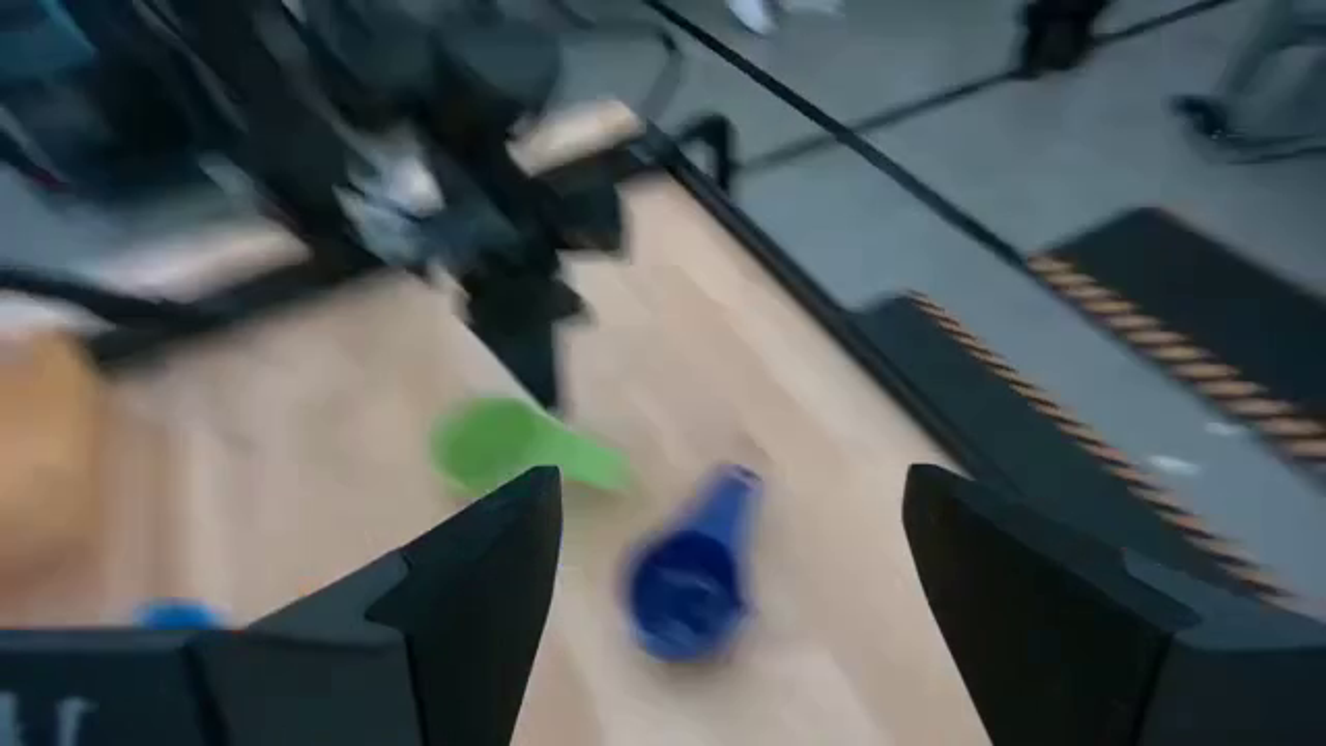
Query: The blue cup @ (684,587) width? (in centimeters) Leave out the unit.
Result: 6.3
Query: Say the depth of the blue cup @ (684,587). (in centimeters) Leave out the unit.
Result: 42.5
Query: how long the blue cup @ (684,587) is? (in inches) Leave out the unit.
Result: 3.8
